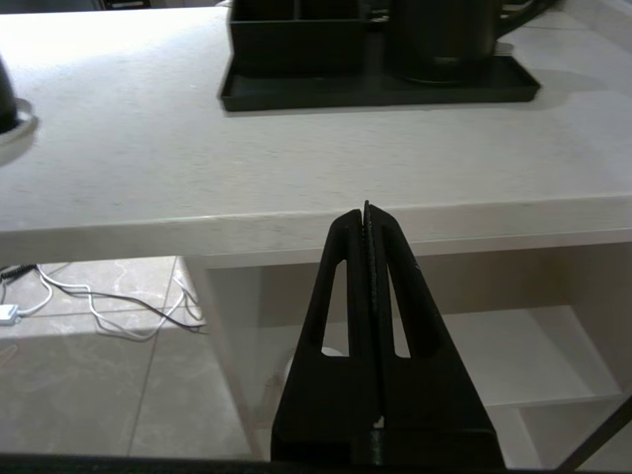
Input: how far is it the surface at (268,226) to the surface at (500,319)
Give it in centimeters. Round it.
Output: 56
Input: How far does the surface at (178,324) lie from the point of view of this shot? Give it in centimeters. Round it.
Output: 132
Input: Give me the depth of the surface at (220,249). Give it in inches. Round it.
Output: 13
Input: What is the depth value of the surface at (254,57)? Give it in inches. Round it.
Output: 20
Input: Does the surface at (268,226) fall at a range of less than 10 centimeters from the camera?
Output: No.
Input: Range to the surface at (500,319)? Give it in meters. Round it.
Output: 0.73
